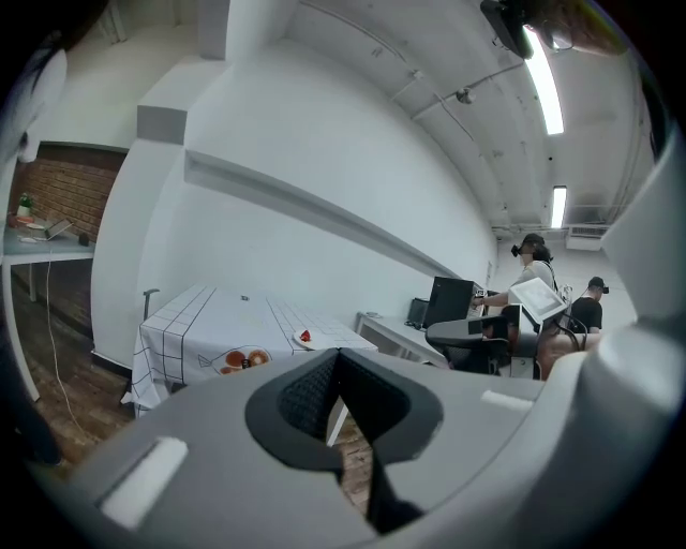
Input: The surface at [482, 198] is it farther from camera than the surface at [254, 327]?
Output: Yep.
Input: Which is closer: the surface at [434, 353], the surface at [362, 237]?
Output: The surface at [434, 353].
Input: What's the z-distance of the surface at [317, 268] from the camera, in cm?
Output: 114.0 centimeters.
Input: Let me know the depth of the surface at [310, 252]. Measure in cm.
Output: 110.2 centimeters.
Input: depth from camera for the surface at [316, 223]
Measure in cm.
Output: 109.7 centimeters.
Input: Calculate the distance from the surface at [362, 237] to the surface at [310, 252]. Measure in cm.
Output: 45.9 centimeters.
